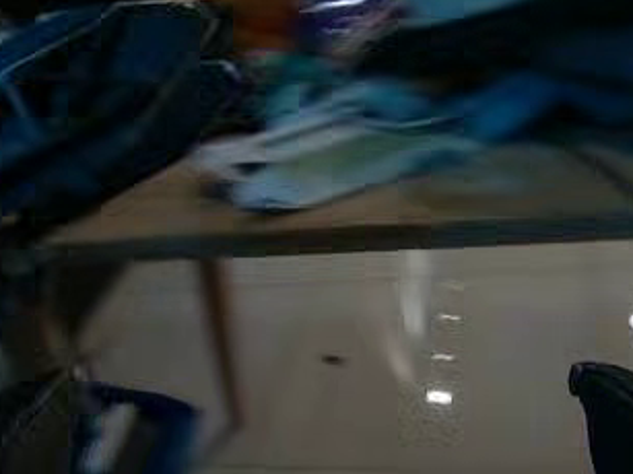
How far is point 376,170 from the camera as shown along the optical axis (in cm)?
44.4

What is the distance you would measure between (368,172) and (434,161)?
35 millimetres

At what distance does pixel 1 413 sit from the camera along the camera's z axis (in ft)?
0.297

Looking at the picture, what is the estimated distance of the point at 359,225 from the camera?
40.0 centimetres

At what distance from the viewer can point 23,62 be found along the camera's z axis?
15.6 cm

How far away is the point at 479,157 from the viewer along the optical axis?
443 millimetres

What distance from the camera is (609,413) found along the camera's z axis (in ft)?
0.359

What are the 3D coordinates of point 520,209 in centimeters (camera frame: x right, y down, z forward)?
(9.2, -1.2, 38.8)

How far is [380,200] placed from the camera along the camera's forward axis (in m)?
0.419

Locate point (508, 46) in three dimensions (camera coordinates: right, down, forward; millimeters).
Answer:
(100, -100, 452)

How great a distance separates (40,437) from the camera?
89 millimetres

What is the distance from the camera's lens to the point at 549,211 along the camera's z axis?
1.253 feet

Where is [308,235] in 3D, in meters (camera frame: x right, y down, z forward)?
(-0.004, 0.000, 0.409)
